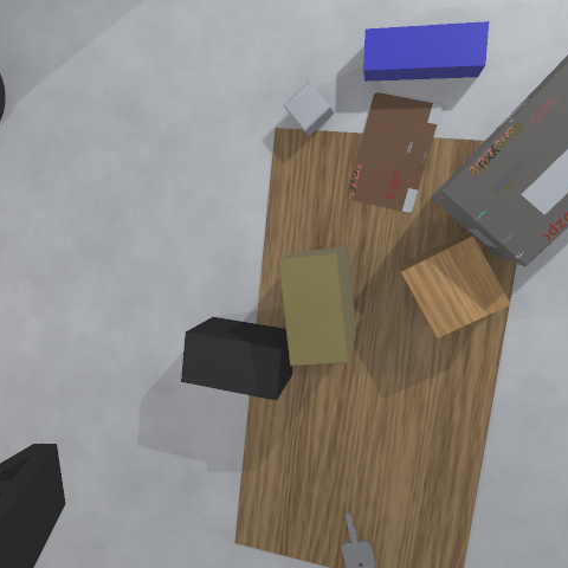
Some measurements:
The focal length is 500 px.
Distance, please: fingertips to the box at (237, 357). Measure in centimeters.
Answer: The fingertips are 29.7 cm from the box at (237, 357).
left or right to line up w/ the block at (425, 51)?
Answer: It's right for the block at (425, 51).
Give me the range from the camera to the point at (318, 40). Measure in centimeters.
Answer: 41.0 cm or so.
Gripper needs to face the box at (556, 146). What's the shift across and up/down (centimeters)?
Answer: Correction is 15.7 cm to the right and 4.3 cm up.
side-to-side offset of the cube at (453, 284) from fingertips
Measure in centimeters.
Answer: My estimate is 11.3 cm to the right.
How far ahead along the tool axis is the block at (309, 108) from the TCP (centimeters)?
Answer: 33.9 cm along the approach axis.
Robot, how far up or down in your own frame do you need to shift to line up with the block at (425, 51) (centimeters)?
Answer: That's 10.3 cm up, gripper frame.
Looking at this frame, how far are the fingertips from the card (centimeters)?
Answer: Close to 35.5 cm.
